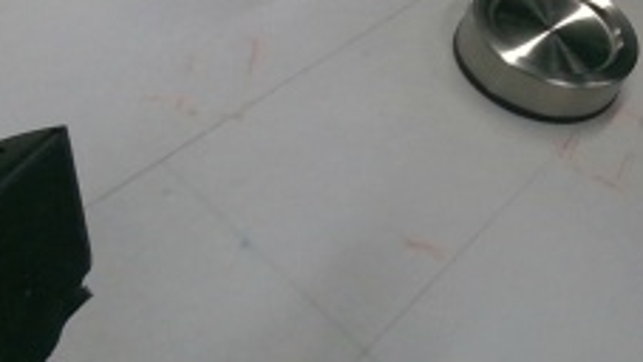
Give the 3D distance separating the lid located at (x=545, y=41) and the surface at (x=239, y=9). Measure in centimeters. Just about 12.5 centimetres.
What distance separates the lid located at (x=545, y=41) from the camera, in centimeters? Around 24.2 centimetres.
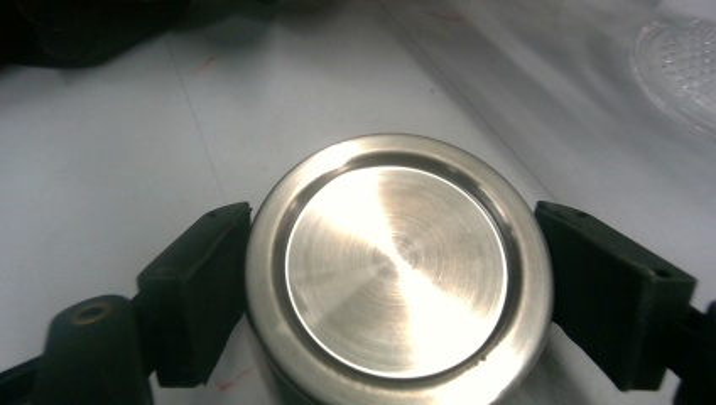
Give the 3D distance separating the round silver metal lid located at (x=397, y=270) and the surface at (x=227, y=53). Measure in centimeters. Just about 12.1 centimetres.
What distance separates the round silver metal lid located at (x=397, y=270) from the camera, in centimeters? Around 7.5 centimetres.
